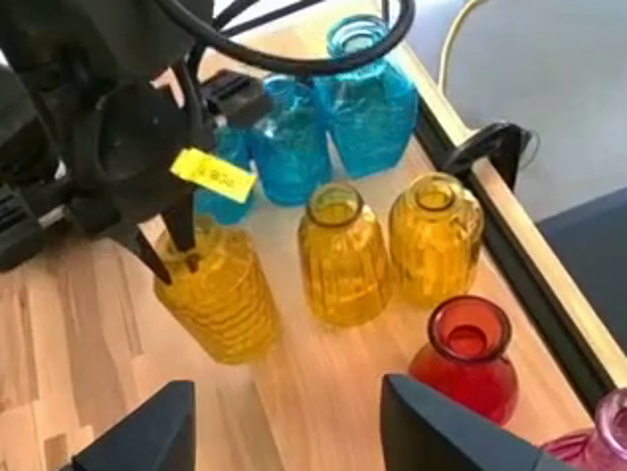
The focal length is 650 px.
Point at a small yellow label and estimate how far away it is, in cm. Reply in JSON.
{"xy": [216, 175], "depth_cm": 29.4}
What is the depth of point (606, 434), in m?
0.270
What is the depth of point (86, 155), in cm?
31.4
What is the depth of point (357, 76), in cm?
46.8
